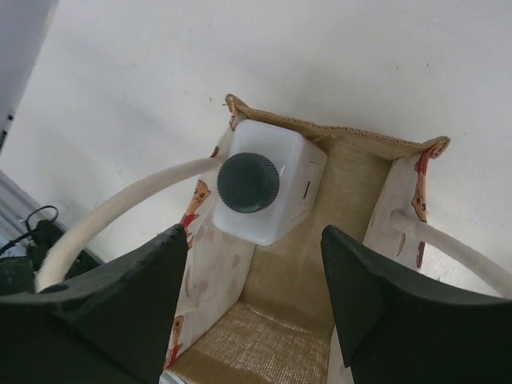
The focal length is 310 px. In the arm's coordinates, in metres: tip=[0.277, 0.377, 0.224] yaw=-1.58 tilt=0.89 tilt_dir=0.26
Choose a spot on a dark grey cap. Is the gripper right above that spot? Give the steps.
Dark grey cap: at (260, 188)
Where the gripper would land: (276, 221)
Offset right in the picture ≈ -0.005 m
Offset up in the picture ≈ 0.020 m
Picture right, in the arm's axes = (cos(yaw), sin(yaw)) = (cos(-1.58), sin(-1.58)) = (-0.009, -1.000)
Picture up, in the arm's axes = (-sin(yaw), cos(yaw)) = (1.000, -0.009)
Move = offset right * picture right + offset up * picture up = -0.005 * (-0.009, -1.000) + 0.020 * (1.000, -0.009) = (0.020, 0.005) m
Target = tip + move = (0.277, 0.377) + (0.020, 0.005) = (0.297, 0.382) m
Distance to move = sqrt(0.020^2 + 0.005^2) = 0.021 m
Lined up (within 0.02 m)? 0.021 >= 0.02, so no
